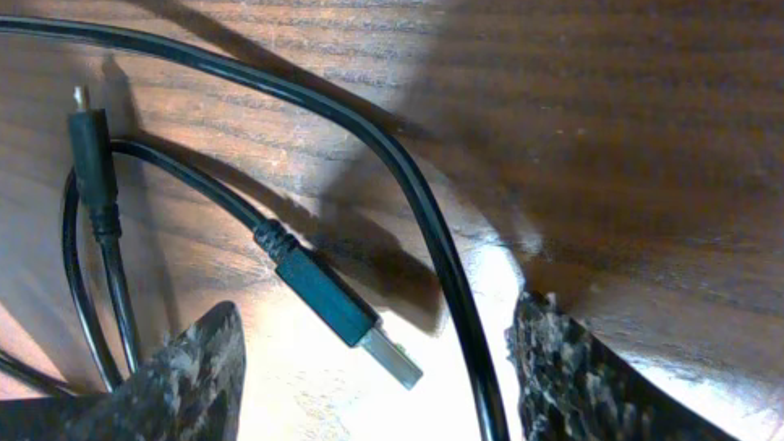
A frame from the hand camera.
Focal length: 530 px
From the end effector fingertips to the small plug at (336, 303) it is 12mm.
